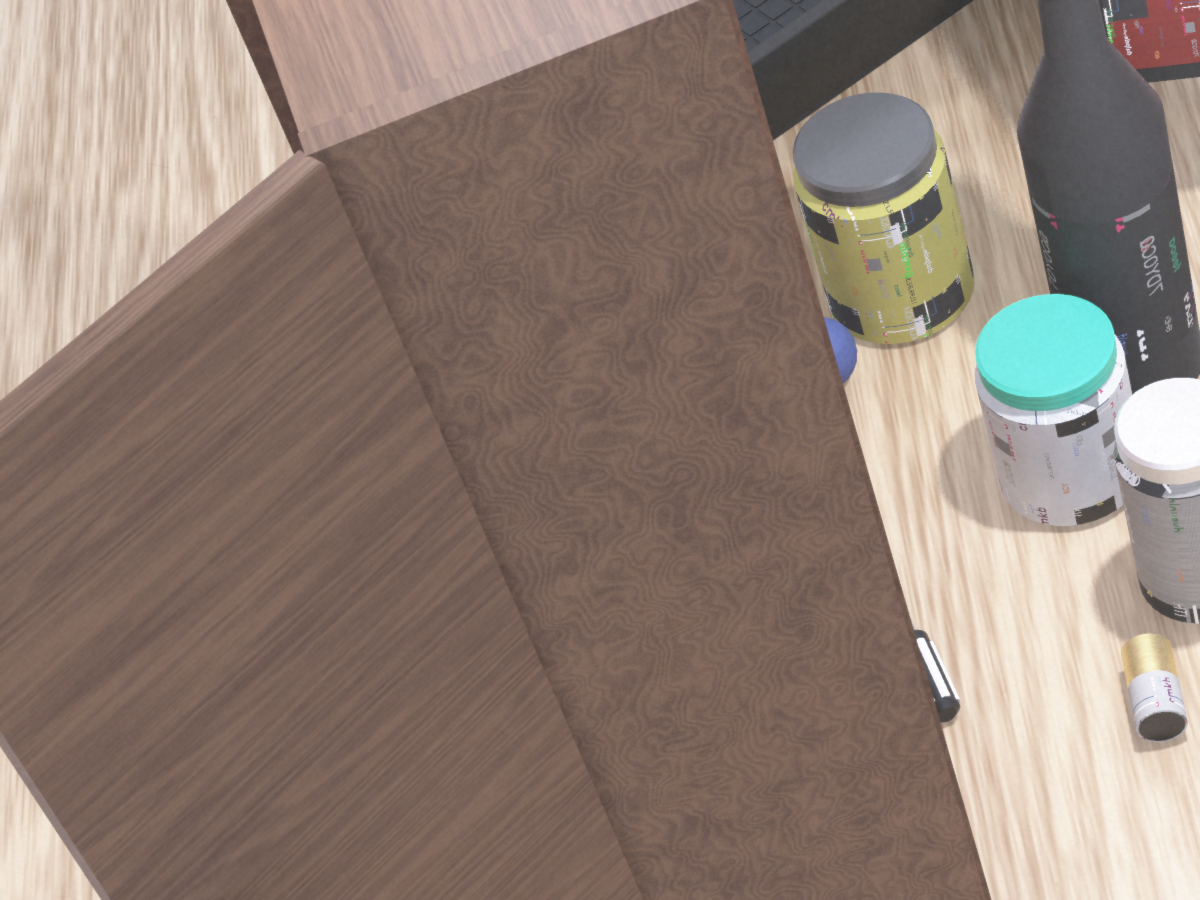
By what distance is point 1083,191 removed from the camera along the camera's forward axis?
5.285 ft

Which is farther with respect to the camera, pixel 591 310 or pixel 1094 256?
pixel 1094 256

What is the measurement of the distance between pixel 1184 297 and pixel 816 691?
1.419 ft

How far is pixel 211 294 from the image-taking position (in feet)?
3.54

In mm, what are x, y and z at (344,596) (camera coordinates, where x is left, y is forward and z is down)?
(97, 1195, 56)

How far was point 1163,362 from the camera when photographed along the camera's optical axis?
1708 millimetres

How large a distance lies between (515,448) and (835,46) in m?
0.69

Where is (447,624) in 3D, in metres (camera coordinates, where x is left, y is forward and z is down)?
(0.060, 1.245, 0.069)

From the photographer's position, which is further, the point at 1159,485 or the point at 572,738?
the point at 1159,485

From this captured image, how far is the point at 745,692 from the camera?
53.43 inches

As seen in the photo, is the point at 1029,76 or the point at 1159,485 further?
the point at 1029,76

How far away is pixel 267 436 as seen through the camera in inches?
44.44

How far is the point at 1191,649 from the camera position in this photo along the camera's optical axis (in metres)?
1.62

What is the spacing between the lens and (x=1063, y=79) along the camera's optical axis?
1.58 m

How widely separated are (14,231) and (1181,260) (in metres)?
0.81

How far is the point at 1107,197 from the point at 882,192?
0.15 meters

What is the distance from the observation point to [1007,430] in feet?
5.39
